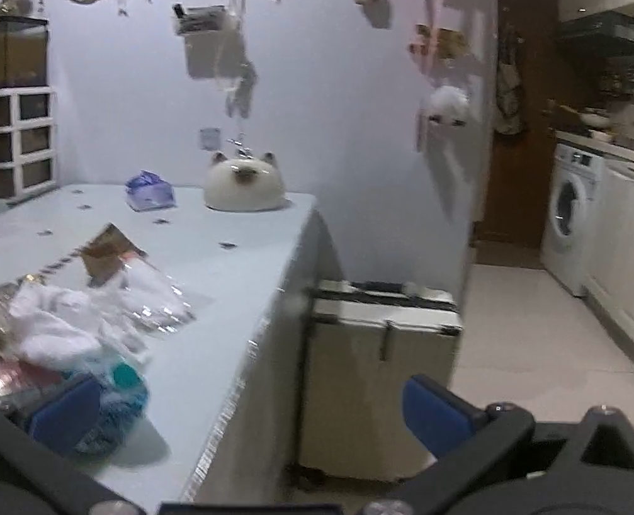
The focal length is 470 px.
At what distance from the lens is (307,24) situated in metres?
1.028

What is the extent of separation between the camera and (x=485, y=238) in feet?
10.617

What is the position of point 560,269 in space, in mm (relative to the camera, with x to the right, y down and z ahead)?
(1556, 68, 2694)

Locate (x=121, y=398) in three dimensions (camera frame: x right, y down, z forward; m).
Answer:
(-0.139, 0.103, 0.308)

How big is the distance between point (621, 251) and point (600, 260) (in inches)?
8.65

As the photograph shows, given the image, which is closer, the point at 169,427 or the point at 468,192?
the point at 169,427

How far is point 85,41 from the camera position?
1.077 meters

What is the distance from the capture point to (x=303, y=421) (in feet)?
3.701

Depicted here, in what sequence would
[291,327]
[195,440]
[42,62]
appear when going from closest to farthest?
[195,440], [291,327], [42,62]

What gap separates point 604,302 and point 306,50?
204.0cm

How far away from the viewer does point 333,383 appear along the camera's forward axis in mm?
1073

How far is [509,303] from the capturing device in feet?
7.885

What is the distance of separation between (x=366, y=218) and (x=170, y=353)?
0.789 metres

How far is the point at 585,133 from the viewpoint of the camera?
2.557m

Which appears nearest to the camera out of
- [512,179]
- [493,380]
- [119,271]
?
[119,271]

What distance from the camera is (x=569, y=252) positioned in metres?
2.586

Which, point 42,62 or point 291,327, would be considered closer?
point 291,327

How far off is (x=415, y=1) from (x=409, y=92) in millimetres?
229

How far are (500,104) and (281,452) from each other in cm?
286.2

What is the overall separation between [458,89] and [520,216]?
95.71 inches

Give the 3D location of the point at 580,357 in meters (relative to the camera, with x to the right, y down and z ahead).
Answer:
(1.238, 0.448, 1.895)

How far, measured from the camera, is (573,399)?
5.257 feet

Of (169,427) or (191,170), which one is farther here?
(191,170)
